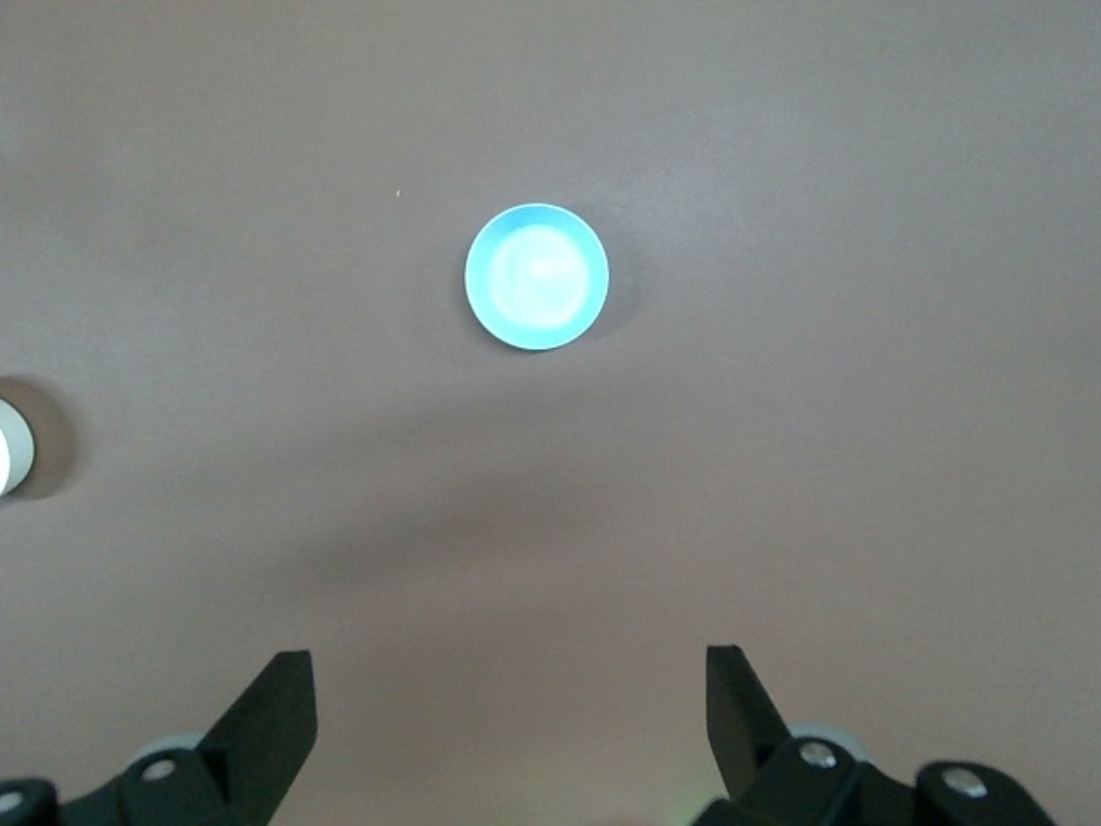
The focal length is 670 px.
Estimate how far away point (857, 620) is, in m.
0.647
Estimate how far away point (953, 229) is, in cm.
58.7
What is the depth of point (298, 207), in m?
0.597
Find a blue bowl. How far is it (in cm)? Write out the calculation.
Location: (537, 262)
Endpoints: (537, 203), (537, 350)
Size in pixels = 350 - 203 = 147 px
True size ≈ 12.5 cm
Distance from the camera = focal length * true size / size in pixels = 670 * 12.5 / 147 = 57.0 cm
